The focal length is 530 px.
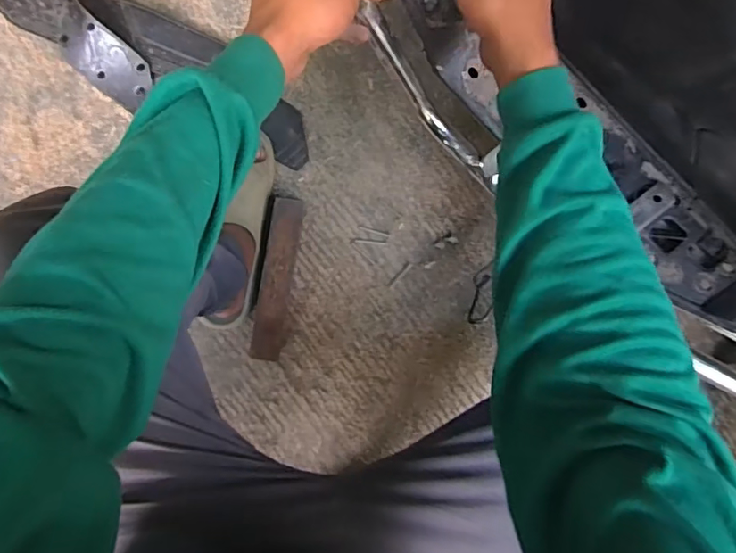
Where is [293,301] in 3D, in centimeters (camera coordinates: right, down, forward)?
(-12.2, 3.8, 83.5)

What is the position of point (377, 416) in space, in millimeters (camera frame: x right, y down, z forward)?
(11, 217, 856)

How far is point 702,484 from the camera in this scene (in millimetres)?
316

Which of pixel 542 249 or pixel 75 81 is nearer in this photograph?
pixel 542 249

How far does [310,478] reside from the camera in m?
0.46

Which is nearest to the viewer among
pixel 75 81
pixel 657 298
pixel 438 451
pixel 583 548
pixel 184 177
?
pixel 184 177

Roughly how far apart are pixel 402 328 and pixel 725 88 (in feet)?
1.75

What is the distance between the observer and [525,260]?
0.38 metres

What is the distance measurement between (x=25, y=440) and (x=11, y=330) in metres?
0.05

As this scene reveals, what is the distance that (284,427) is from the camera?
856mm

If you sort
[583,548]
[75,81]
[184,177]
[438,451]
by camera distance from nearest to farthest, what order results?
[184,177], [583,548], [438,451], [75,81]

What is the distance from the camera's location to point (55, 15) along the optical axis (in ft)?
2.38

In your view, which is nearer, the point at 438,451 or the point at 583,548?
the point at 583,548

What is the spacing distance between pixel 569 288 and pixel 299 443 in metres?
0.61

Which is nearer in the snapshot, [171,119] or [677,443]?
[171,119]

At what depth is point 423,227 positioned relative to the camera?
833mm

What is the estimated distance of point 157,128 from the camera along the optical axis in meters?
0.28

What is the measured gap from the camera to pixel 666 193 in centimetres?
55.0

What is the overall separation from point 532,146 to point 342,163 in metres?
0.48

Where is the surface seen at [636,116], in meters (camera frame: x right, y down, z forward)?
(0.262, -0.160, 0.541)

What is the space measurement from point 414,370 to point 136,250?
2.161ft

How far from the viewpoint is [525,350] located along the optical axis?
1.272 ft

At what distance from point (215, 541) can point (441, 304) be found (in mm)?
510
